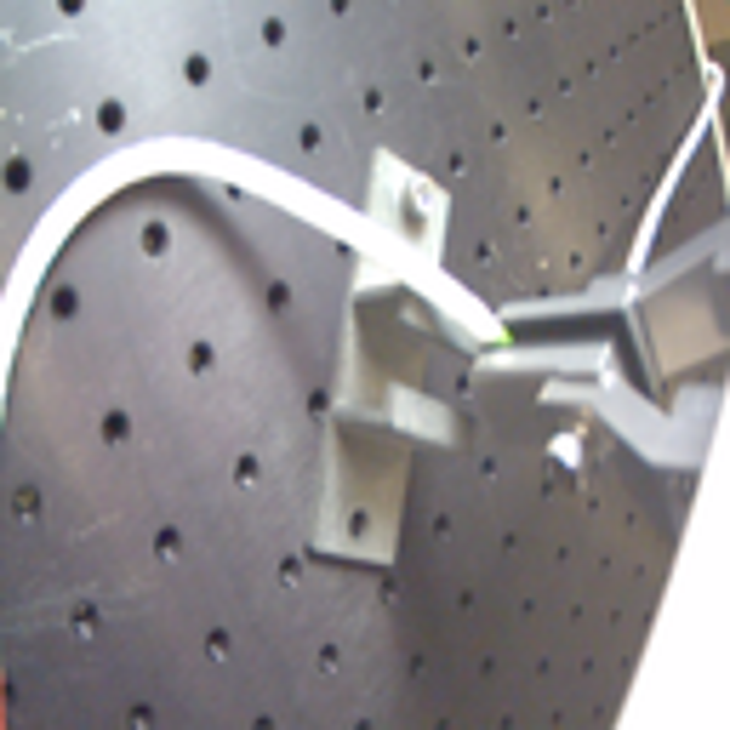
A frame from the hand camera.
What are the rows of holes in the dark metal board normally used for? Bolting or mounting parts in place
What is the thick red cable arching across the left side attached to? The thick cable is white, not red
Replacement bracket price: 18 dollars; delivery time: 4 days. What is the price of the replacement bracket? 18 dollars
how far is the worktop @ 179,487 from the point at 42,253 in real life about 5.3 cm
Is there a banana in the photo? No
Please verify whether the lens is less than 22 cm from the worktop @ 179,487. yes
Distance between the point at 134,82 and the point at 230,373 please about 5.9 cm
